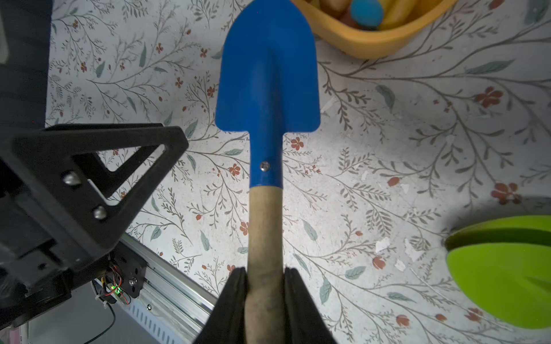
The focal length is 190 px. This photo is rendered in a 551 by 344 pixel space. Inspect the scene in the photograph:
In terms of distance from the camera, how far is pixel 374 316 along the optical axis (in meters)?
0.207

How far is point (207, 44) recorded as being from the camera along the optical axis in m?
0.261

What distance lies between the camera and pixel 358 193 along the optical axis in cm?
20.5

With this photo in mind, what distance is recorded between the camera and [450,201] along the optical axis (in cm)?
17.7

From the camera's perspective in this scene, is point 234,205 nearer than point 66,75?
Yes

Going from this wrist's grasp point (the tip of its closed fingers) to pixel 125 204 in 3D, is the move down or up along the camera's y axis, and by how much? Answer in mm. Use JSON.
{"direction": "up", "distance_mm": 30}

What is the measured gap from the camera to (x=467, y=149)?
17.0 cm

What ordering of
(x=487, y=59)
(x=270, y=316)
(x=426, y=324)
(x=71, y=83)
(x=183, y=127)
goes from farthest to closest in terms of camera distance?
(x=71, y=83), (x=183, y=127), (x=426, y=324), (x=487, y=59), (x=270, y=316)

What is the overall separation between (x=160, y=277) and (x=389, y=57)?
1.415ft

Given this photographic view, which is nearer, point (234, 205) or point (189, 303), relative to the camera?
point (234, 205)

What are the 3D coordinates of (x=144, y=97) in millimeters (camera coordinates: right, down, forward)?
(-198, -106, 312)

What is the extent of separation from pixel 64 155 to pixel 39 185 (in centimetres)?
1.6

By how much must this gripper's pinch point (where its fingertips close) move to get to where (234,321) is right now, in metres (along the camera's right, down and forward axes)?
(-0.010, -0.007, -0.037)

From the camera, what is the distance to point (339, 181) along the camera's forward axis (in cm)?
21.1

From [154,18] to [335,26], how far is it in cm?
28.8

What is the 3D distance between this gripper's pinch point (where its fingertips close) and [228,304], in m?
0.036

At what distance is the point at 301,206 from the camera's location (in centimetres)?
22.8

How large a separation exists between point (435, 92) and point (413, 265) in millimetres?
154

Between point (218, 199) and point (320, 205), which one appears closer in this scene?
point (320, 205)

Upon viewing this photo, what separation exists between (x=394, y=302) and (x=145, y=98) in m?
0.416

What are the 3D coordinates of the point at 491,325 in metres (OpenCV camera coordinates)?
(0.200, 0.130, 0.172)

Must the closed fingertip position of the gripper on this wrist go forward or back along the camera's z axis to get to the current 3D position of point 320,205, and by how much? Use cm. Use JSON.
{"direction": "forward", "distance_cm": 12.4}

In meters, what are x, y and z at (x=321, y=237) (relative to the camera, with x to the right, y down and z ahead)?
(0.063, 0.074, 0.222)

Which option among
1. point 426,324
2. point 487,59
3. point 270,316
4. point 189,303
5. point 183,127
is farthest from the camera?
point 189,303

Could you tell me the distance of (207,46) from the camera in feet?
0.858

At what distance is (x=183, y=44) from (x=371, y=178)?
0.973 feet

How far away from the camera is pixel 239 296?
0.225 ft
